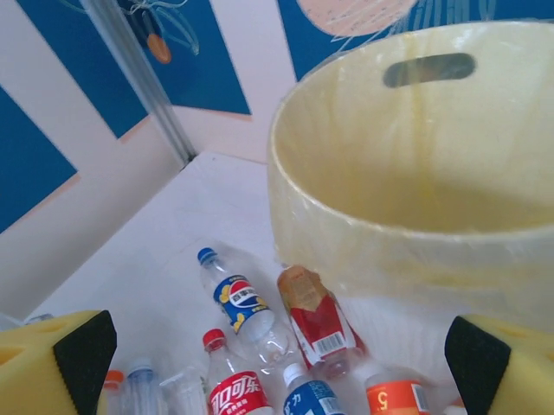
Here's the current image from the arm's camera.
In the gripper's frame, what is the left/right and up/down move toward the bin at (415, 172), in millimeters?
The gripper should go 172 millimeters to the right and 80 millimeters down.
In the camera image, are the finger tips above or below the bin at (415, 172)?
The finger tips appear below the bin at (415, 172) in the camera image.
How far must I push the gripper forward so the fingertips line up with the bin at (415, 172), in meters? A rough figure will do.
That'd be 0.33 meters.
